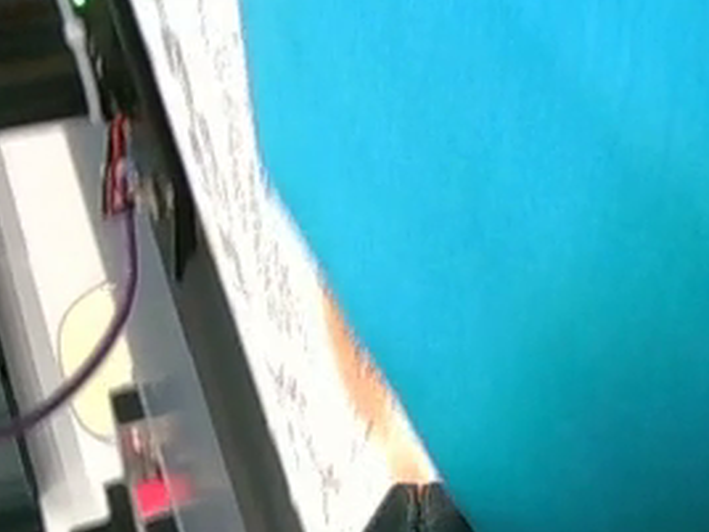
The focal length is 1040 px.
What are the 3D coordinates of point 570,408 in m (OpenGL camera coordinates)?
(0.019, -0.013, -0.091)

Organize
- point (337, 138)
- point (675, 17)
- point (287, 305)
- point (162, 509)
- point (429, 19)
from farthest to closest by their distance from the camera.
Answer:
1. point (162, 509)
2. point (287, 305)
3. point (337, 138)
4. point (429, 19)
5. point (675, 17)

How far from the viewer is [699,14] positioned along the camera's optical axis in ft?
0.232

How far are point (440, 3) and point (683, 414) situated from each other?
1.60 inches

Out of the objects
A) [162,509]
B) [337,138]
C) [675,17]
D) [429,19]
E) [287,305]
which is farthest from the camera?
[162,509]

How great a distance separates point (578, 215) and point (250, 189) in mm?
188

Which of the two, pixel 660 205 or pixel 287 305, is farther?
pixel 287 305

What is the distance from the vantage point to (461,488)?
0.112 m

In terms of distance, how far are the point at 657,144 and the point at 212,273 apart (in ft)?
0.964

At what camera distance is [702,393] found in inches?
3.06

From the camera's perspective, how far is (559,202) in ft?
0.282

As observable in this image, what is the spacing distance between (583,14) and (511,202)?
0.019 meters

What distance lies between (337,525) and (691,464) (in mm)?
192

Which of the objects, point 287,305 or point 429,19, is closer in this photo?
point 429,19

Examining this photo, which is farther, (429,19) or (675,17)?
(429,19)

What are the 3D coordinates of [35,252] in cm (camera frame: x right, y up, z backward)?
(-75.9, 2.6, -255.8)

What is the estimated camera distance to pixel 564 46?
0.266ft

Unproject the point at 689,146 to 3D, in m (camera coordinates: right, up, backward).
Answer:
(0.024, 0.008, -0.074)

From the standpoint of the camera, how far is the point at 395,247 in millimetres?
111

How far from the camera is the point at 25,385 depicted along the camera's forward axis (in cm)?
241.4

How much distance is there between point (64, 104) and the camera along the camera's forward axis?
0.422 m

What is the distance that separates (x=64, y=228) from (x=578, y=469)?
2598mm

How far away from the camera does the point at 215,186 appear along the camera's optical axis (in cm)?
30.8
